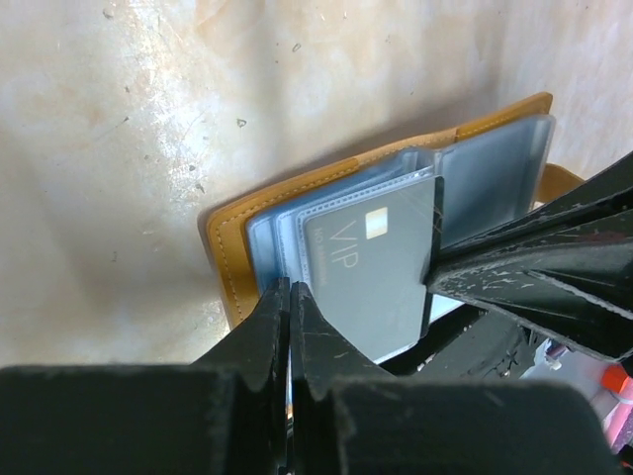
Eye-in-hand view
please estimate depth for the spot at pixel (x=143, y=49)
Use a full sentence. The z-distance from the camera to the spot at pixel (x=143, y=49) is 10.0 centimeters.
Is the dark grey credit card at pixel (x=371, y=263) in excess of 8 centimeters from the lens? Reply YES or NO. YES
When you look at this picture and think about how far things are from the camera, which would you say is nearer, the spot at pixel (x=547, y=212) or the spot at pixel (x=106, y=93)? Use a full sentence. Between the spot at pixel (x=547, y=212) and the spot at pixel (x=106, y=93), the one that comes first in depth is the spot at pixel (x=106, y=93).
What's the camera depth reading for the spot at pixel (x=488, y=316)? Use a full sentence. The camera sees the spot at pixel (x=488, y=316) at a depth of 29.9 centimeters.
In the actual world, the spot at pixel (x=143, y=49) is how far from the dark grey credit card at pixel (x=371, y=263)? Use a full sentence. A string stretched from the spot at pixel (x=143, y=49) to the dark grey credit card at pixel (x=371, y=263) would measure 10.3 centimeters.
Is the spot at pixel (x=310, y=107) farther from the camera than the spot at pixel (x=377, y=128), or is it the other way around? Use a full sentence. Checking the spot at pixel (x=310, y=107) against the spot at pixel (x=377, y=128), the farther from the camera turns out to be the spot at pixel (x=377, y=128).
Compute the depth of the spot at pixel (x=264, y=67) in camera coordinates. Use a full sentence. From the look of it, the spot at pixel (x=264, y=67) is 12.4 centimeters from the camera.
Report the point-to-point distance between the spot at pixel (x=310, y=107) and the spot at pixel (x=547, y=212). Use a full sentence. Between the spot at pixel (x=310, y=107) and the spot at pixel (x=547, y=212), the distance is 9.6 centimeters.
